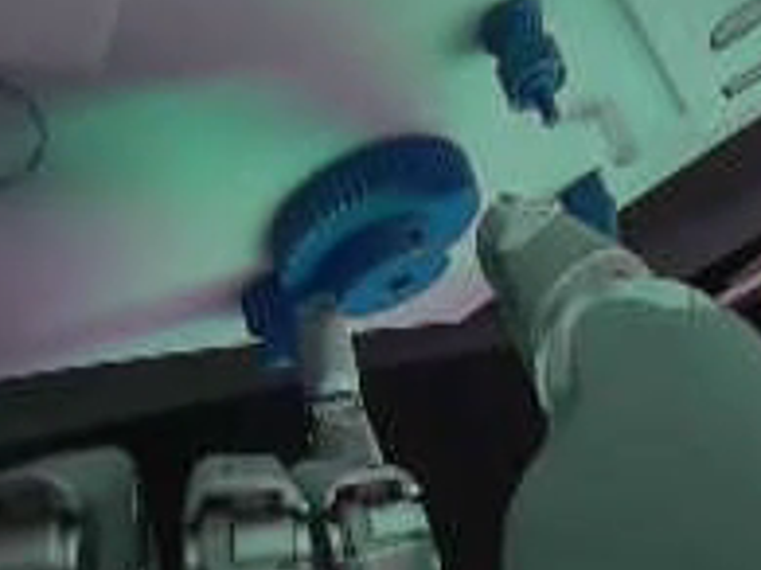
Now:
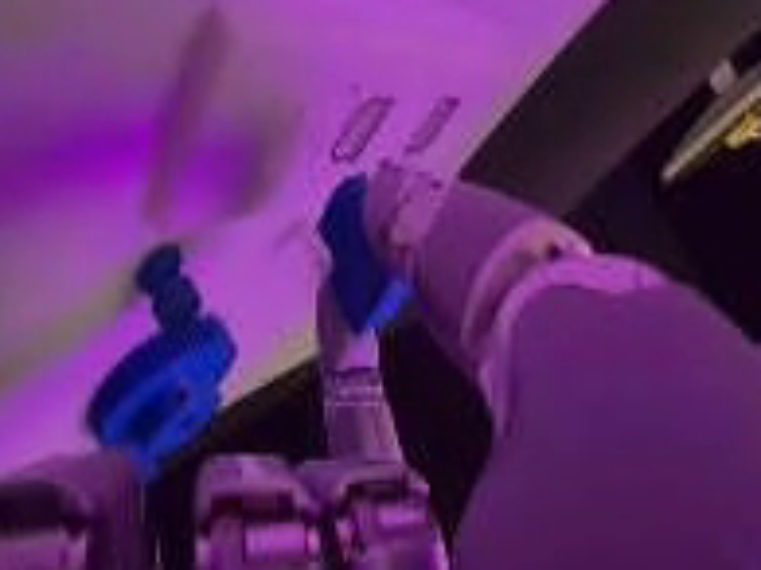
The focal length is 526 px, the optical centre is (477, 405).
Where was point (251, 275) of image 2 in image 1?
[518, 148]
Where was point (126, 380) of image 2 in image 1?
[367, 176]
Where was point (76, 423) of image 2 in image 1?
[254, 216]
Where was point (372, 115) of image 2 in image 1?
[751, 17]
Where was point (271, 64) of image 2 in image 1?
out of view
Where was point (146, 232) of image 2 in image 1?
out of view
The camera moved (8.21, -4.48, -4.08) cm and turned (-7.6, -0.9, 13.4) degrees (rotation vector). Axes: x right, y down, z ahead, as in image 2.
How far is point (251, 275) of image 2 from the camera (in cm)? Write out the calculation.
In image 1: (518, 148)
Lens distortion: too large to triangulate
Depth by eye ~ 18.4 cm
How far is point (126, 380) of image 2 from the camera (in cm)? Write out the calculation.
In image 1: (367, 176)
Lens distortion: too large to triangulate
Depth by eye ~ 15.3 cm
